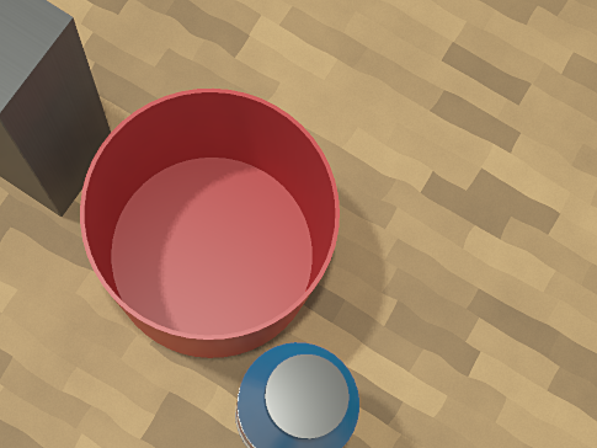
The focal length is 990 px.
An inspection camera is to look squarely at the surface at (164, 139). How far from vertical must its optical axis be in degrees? 89 deg.
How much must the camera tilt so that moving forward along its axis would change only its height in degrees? 15 deg.
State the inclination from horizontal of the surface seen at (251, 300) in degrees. 0 deg.
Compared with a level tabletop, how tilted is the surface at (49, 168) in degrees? 90 deg.
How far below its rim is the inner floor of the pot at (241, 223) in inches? 3 inches.
